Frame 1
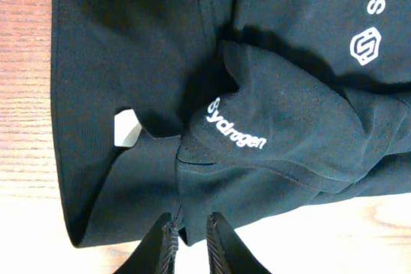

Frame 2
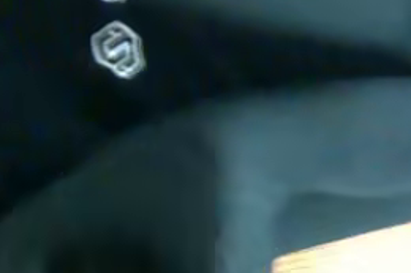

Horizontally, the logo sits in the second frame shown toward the left.
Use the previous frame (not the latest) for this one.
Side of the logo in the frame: right.
